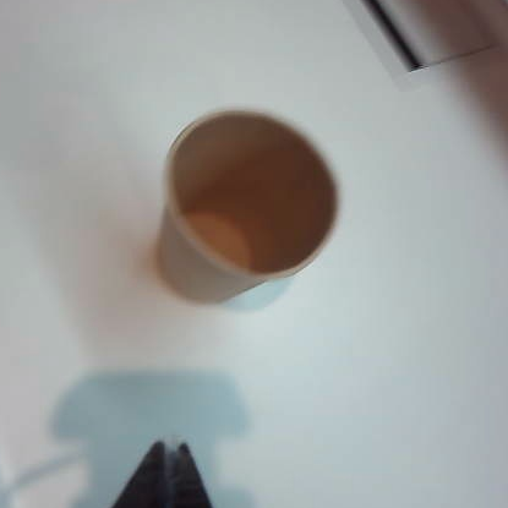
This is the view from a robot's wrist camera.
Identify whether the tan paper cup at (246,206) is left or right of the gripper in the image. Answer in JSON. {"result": "right"}
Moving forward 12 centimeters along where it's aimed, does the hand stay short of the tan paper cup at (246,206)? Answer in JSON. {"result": true}
